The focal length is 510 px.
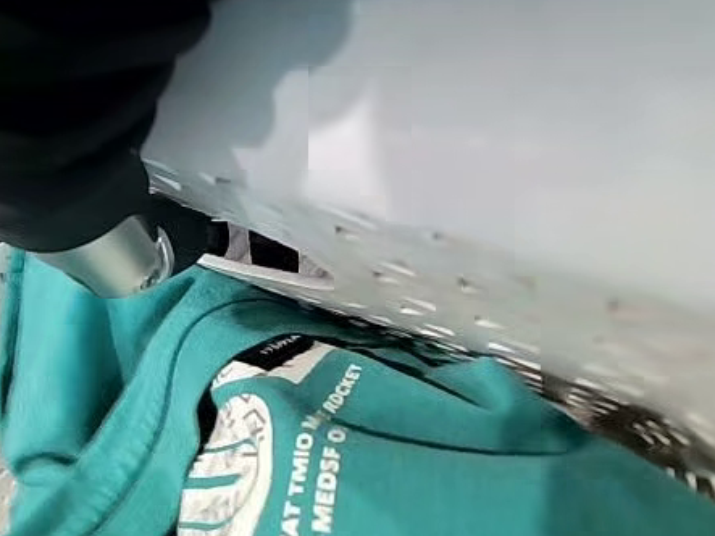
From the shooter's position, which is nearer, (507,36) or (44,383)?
(507,36)

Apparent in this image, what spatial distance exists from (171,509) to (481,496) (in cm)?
7.2

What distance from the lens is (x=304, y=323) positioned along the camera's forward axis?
133 millimetres

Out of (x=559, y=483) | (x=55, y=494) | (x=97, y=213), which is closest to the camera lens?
(x=97, y=213)

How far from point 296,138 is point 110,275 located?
0.050 metres

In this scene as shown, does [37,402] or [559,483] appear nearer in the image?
[559,483]

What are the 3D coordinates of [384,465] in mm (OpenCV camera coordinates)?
(5, 40, 104)

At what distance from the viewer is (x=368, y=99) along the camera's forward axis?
58 millimetres

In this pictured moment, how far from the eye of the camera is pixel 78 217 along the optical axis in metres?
0.068

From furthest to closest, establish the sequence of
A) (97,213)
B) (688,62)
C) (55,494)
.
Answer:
(55,494) → (97,213) → (688,62)

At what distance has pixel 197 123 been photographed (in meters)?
0.065

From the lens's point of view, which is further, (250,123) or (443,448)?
(443,448)

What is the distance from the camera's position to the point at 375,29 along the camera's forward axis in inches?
2.25

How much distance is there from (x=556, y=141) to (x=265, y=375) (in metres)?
0.085

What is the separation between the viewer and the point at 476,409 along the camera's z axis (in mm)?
116

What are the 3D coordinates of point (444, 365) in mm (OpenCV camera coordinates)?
(20, 23, 126)

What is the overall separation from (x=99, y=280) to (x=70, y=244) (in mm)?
19

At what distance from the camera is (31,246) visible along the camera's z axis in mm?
72

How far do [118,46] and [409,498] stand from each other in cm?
9.1

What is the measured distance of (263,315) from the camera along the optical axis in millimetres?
132

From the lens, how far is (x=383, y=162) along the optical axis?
5.8 cm

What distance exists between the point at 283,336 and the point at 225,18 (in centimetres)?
8.1

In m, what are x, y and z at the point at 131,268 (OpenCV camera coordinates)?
(-0.042, 0.000, 0.090)
